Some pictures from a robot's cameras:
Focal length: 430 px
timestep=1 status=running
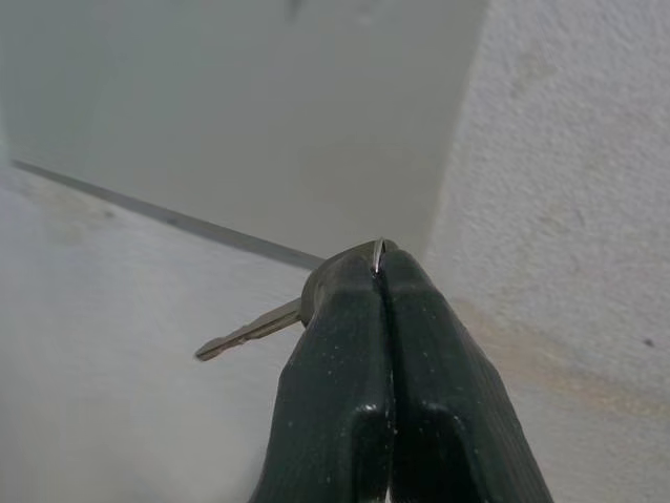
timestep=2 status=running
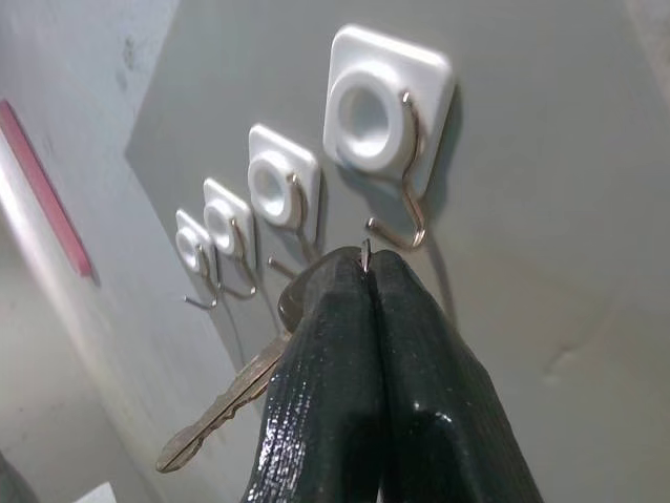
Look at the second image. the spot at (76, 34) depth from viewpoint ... 31.0 cm
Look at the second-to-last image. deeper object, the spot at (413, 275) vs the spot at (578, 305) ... the spot at (578, 305)
